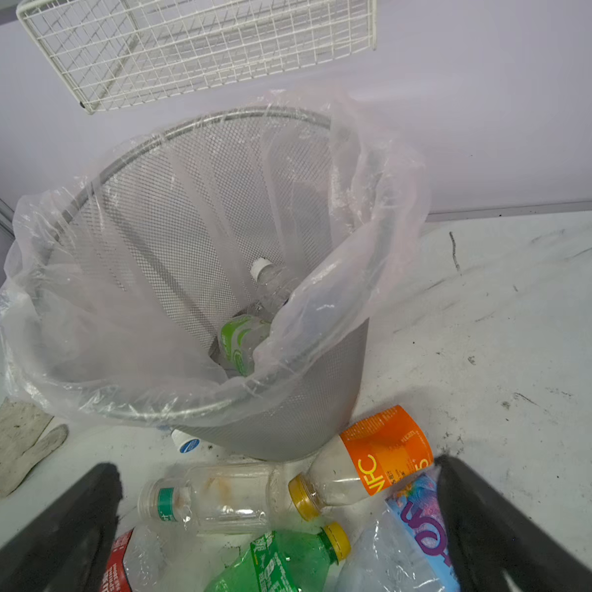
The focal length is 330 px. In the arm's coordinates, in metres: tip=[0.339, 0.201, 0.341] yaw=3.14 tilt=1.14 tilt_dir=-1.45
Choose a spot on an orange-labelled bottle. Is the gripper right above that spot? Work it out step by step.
Orange-labelled bottle: at (373, 462)
Where the gripper would land: (355, 536)
Offset right in the image ≈ 0.031 m
Offset up in the image ≈ 0.053 m
Image right, in the arm's axes = (cos(yaw), sin(yaw)) = (cos(3.14), sin(3.14)) = (-1.000, 0.002)
Image up, in the arm's axes = (-sin(yaw), cos(yaw)) = (-0.002, -1.000)
Move = offset right × image right + offset up × image up = 0.031 × (-1.000, 0.002) + 0.053 × (-0.002, -1.000) = (-0.031, -0.053) m
Target = tip + move = (0.339, 0.201) + (-0.031, -0.053) = (0.308, 0.148) m
Length of the move = √((-0.031)² + (-0.053)²) = 0.061 m
Lined up (within 0.02 m)? 0.061 ≥ 0.02, so no
